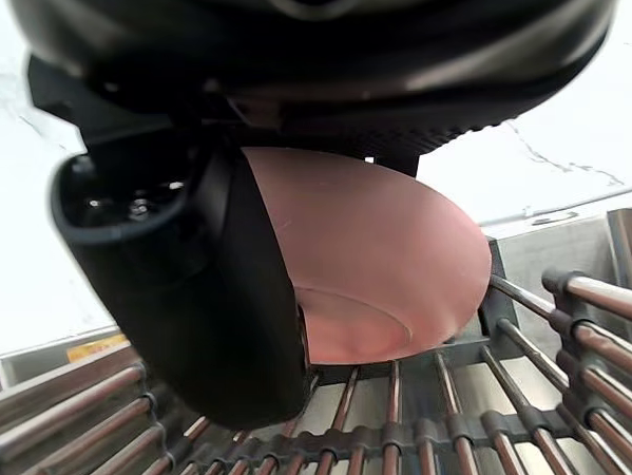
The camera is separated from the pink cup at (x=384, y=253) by 9 centimeters.
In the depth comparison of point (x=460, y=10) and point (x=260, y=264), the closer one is point (x=460, y=10).
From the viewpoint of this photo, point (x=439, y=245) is 10 centimeters away.
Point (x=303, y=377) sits 9 centimeters from the camera.
